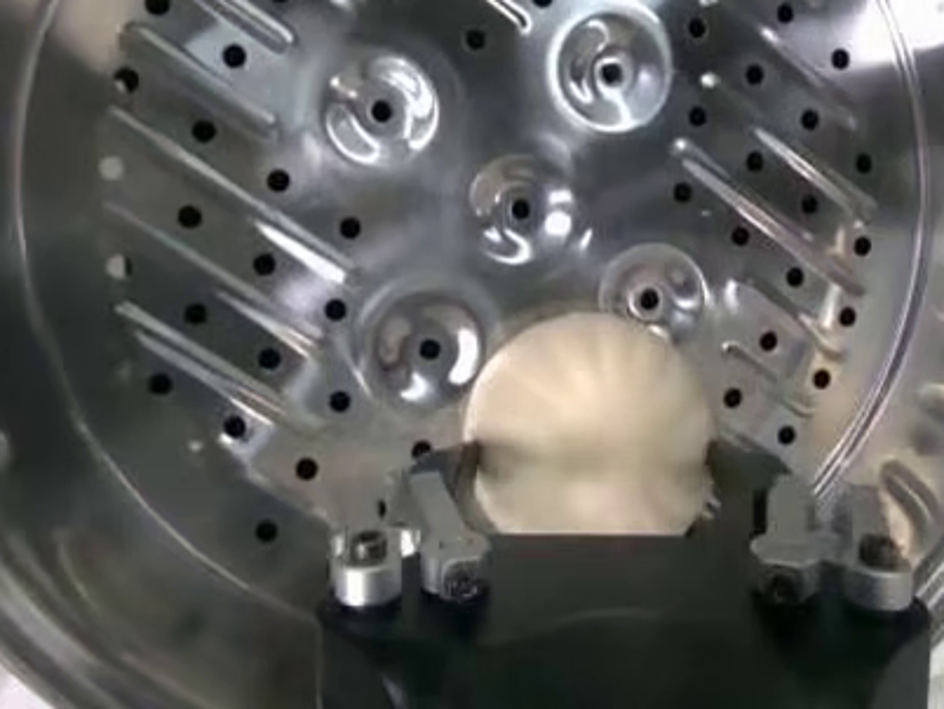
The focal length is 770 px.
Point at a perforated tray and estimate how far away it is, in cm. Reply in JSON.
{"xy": [506, 104], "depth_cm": 23.4}
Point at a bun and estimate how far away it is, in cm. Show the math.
Pixel: (583, 423)
Endpoints: (463, 423), (712, 423)
Apparent span = 712 - 463 = 249 px
Physical span: about 7.7 cm
Depth = focal length * physical span / apparent span = 770 * 7.7 / 249 = 23.8 cm
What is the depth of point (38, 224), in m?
0.198
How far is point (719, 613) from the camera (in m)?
0.141
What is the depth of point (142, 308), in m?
0.215
